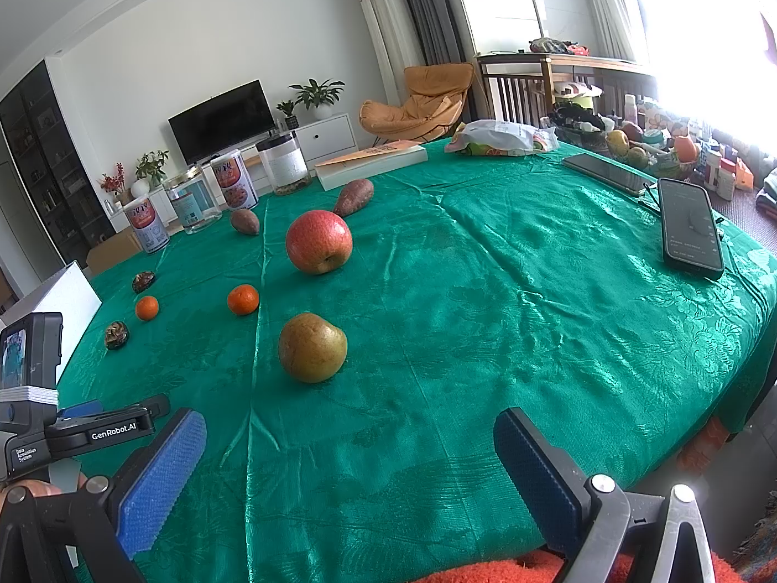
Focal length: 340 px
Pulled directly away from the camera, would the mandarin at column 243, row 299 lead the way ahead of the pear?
Yes.
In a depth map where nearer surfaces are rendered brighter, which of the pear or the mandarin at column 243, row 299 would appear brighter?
The pear.
